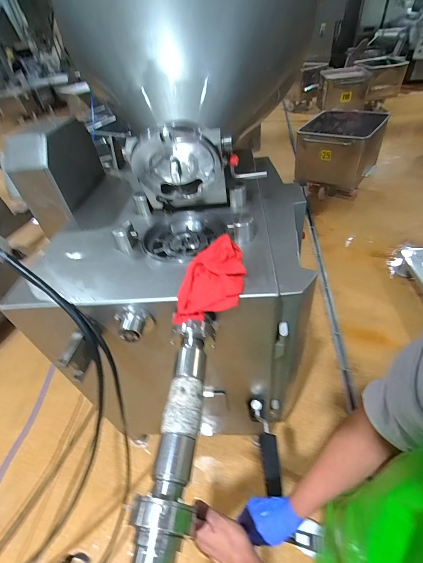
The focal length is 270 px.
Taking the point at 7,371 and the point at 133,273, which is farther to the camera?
the point at 7,371

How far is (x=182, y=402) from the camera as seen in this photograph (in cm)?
49.3

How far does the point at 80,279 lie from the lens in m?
0.715

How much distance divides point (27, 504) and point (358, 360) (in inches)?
70.60

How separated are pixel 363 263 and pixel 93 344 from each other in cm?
203.2

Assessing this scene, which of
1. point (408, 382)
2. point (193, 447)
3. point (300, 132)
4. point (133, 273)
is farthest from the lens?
point (300, 132)

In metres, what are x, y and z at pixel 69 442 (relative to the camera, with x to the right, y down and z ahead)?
(-0.736, 0.834, 1.419)

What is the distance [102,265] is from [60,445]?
1222mm

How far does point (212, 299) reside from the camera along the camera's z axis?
0.599m

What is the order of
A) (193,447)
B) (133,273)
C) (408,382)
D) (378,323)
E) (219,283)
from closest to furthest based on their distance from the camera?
(408,382)
(193,447)
(219,283)
(133,273)
(378,323)

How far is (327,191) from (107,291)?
2.555 meters

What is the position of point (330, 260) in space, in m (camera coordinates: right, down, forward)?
(0.919, -0.161, 2.114)

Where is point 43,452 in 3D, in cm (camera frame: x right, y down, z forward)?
(-86.3, 88.1, 140.3)

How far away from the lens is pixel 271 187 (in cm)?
100.9

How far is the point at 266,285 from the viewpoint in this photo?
60.9 centimetres

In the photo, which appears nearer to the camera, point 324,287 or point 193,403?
point 193,403

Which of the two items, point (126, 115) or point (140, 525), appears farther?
point (126, 115)

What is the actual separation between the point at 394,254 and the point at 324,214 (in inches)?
27.84

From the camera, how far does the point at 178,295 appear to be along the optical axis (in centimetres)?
62.8

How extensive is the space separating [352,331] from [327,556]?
1128 millimetres

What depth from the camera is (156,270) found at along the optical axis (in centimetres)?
70.9

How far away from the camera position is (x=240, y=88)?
118.3cm

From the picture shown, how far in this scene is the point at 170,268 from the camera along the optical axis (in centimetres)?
71.4
